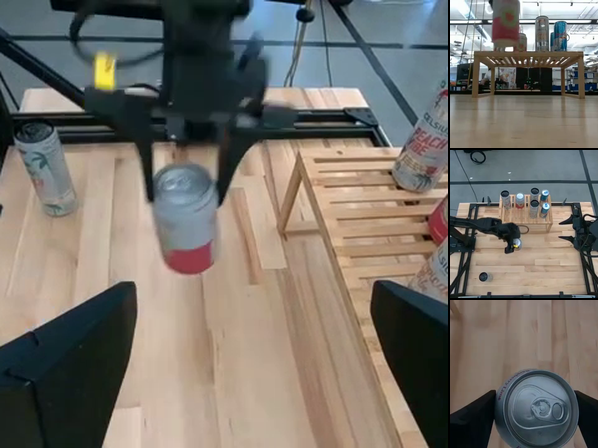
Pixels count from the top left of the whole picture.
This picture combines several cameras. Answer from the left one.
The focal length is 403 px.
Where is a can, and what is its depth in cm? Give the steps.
Position in the image: (184, 223)
Opposite edges: (153, 218), (217, 218)
Size in the image = 217 − 153 = 64 px
Real size ≈ 6.1 cm
Depth = focal length × real size ÷ size in the image = 403 × 6.1 ÷ 64 = 38.4 cm
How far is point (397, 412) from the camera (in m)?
0.342
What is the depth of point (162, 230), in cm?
38.9
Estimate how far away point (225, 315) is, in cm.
57.1
